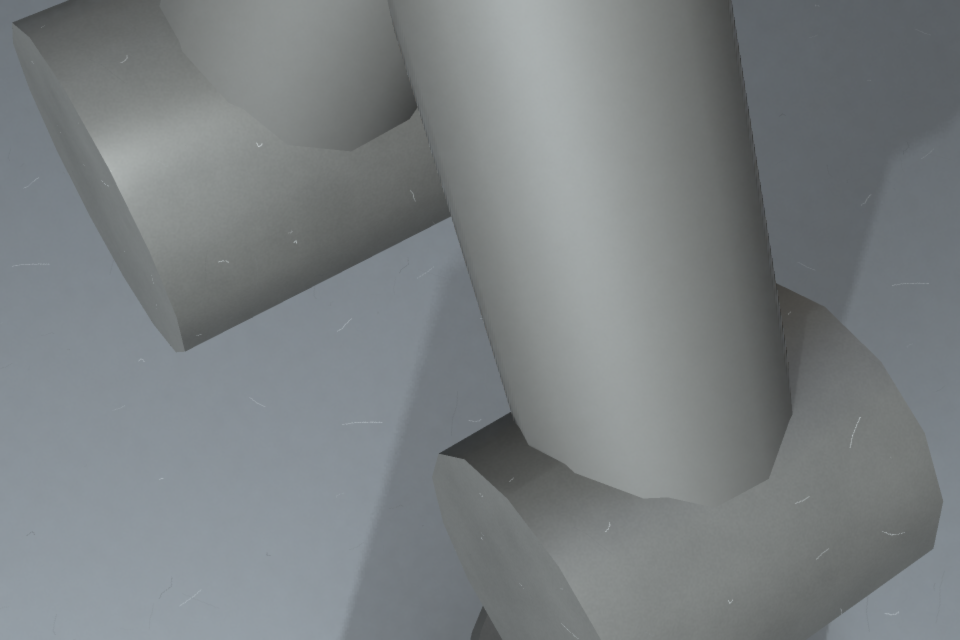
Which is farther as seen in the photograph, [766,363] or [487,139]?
[766,363]

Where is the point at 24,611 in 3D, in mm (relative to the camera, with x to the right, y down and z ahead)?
(-210, 134, 573)

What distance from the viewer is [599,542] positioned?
0.34m

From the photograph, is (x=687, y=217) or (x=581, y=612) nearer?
(x=687, y=217)

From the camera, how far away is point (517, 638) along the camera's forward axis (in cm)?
40.9

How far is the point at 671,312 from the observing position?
0.31 meters

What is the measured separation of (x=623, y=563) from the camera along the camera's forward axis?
1.100 feet

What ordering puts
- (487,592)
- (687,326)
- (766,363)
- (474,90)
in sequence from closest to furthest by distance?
(474,90) → (687,326) → (766,363) → (487,592)

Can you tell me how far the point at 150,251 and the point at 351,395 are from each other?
1.031 ft

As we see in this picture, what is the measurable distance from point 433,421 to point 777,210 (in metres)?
0.24

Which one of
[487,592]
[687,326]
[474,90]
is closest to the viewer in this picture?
[474,90]

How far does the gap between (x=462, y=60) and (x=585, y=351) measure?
8.3 cm

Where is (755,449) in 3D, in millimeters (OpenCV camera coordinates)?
(76, 36, 344)

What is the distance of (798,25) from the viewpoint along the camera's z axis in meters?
0.80

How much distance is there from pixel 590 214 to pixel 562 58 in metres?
0.04

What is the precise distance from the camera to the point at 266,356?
2.149 feet

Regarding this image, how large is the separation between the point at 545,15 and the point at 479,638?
32.5cm

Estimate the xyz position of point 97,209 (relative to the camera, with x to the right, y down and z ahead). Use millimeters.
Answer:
(-122, -35, 395)

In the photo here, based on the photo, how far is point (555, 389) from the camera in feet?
1.09

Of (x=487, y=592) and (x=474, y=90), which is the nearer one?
(x=474, y=90)

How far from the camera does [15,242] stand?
70.3 centimetres

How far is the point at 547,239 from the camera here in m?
0.30

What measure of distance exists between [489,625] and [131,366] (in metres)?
0.25
